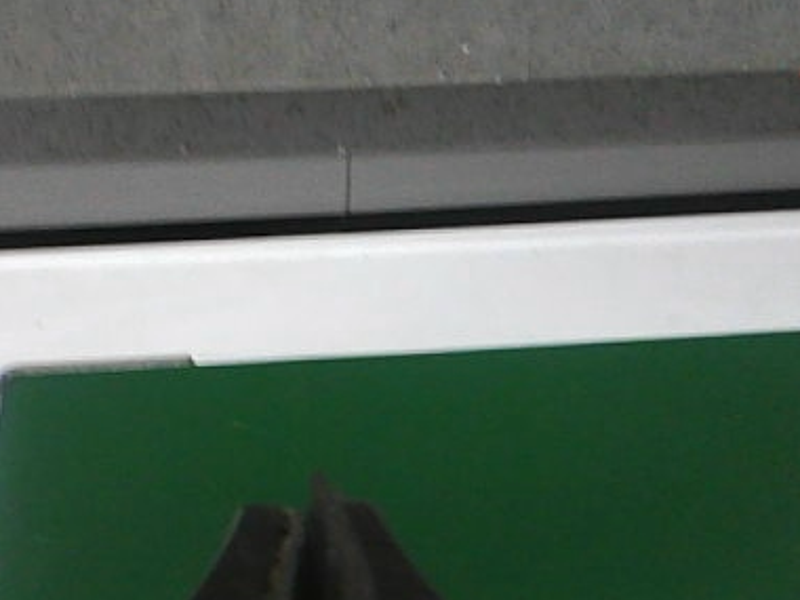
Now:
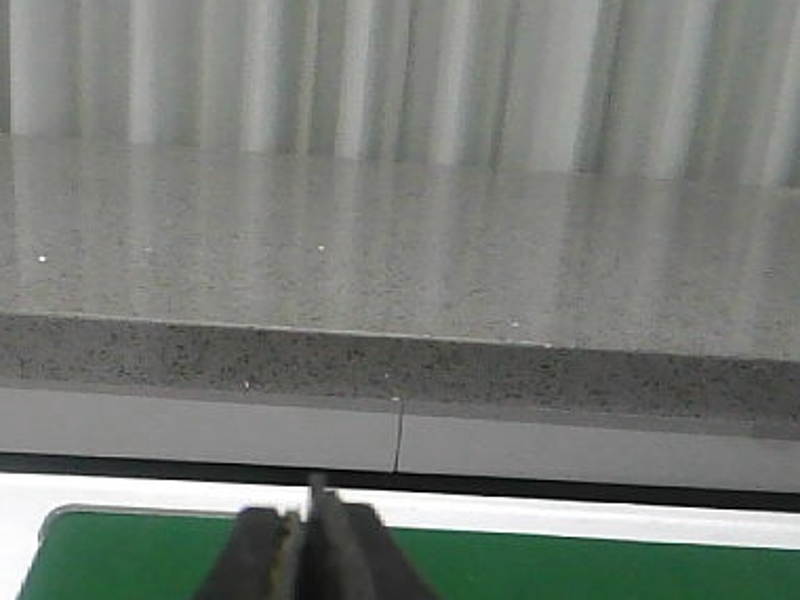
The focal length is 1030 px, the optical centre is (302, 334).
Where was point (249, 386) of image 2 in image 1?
[186, 149]
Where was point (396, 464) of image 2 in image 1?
[348, 206]
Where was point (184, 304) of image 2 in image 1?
[103, 61]
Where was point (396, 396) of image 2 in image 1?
[341, 146]
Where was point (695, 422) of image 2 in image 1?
[652, 136]
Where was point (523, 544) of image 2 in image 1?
[463, 357]
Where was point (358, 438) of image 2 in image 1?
[306, 186]
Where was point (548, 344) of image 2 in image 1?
[498, 76]
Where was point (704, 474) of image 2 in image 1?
[658, 183]
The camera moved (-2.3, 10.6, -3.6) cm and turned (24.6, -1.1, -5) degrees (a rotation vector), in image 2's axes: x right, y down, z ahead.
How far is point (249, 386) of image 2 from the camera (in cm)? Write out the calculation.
Match in image 1: (186, 149)
Lens distortion: small
Without the rotation = (186, 149) rotated by (-24.6, 1.1, 5) degrees = (202, 589)
Disparity in y = 589 - 386 = 203 px
Pixels from centre = 589 - 334 = 255 px
Depth = (focal length * move down - pixels from centre * move ahead) / disparity = (1030 * 10.6 - 255 * (-3.6)) / 203 = (10918 - (-918)) / 203 = 11836 / 203 = 58.3 cm
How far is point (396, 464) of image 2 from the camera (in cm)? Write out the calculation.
Match in image 1: (348, 206)
Lens distortion: small
Without the rotation = (348, 206) rotated by (-24.6, 1.1, 5) degrees = (362, 664)
Disparity in y = 664 - 464 = 200 px
Pixels from centre = 664 - 334 = 330 px
Depth = (focal length * move down - pixels from centre * move ahead) / disparity = (1030 * 10.6 - 330 * (-3.6)) / 200 = (10918 - (-1188)) / 200 = 12106 / 200 = 60.5 cm
